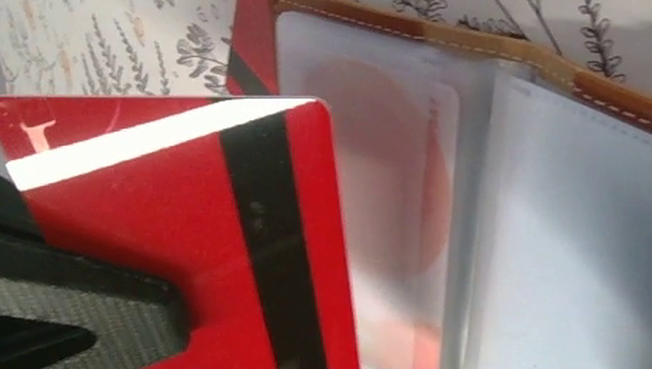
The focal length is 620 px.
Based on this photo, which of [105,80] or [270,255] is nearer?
[270,255]

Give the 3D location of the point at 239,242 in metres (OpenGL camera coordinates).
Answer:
(-0.015, -0.010, -0.113)

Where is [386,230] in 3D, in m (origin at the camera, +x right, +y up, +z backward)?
(0.015, -0.011, -0.144)

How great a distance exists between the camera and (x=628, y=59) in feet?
0.326

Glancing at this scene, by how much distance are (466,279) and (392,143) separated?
3.4 cm

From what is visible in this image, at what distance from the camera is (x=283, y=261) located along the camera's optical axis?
0.114 meters

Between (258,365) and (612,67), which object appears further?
(258,365)

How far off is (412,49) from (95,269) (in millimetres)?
72

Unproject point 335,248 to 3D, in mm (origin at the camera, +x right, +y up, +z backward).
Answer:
(2, -12, -113)

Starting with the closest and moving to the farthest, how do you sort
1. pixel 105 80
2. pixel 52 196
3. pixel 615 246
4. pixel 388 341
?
pixel 615 246, pixel 52 196, pixel 388 341, pixel 105 80

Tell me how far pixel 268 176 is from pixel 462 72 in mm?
42

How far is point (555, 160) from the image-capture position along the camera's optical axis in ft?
0.329

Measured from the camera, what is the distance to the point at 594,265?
96 mm

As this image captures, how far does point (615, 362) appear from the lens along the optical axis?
94 millimetres

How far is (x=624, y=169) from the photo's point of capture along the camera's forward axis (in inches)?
3.43

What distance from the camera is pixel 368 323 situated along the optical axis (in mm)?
163

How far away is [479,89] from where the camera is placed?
0.115 meters

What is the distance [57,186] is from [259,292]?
0.125 ft

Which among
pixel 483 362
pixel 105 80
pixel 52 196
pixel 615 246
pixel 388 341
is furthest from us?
pixel 105 80

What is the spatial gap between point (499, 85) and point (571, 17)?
0.017m

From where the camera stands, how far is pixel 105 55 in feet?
1.053

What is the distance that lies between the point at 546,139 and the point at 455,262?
1.56 inches

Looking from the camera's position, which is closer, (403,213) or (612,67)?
(612,67)
